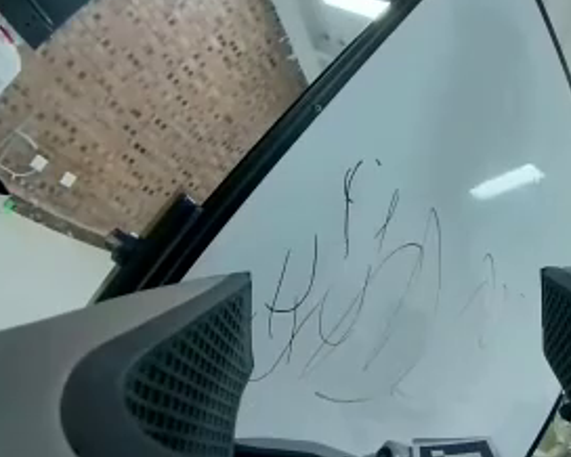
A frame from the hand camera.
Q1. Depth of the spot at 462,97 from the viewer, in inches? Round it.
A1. 12 in.

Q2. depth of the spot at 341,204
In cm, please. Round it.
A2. 28 cm.

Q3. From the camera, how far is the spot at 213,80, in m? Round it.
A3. 2.51 m.

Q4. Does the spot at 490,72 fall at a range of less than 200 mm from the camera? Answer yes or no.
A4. No.

